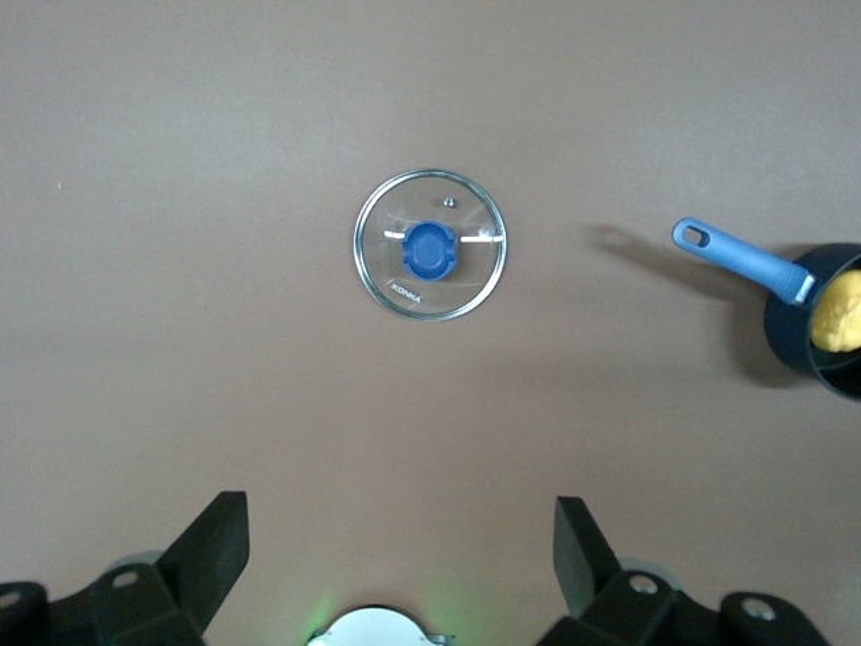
### Lateral offset, tool tip to the smooth blue knob at column 428, row 241? (Unit: cm)
0.3 to the right

### Would a 90cm advance of the TCP along its approach vector fall short of the smooth blue knob at column 428, row 241? (yes/no)
No.

